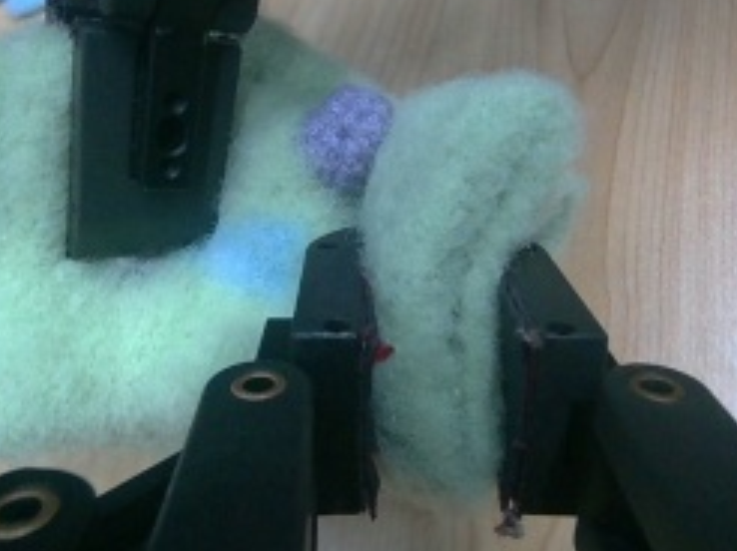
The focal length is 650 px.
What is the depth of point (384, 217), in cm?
8.6
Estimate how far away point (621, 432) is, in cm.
6.6
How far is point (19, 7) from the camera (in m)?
0.28
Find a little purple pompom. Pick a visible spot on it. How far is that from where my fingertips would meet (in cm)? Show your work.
Where the fingertips would meet: at (414, 307), depth: about 11.4 cm
Little purple pompom: at (349, 136), depth: about 9.1 cm
Forward = object depth - fingertip depth = 9.1 - 11.4 = -2.3 cm
Right of the fingertips: about -1.1 cm
Down from the fingertips: about -2.5 cm
Straight-line distance = sqrt(forward^2 + right^2 + down^2) = sqrt((-2.3)^2 + (-1.1)^2 + (-2.5)^2) = 3.6 cm
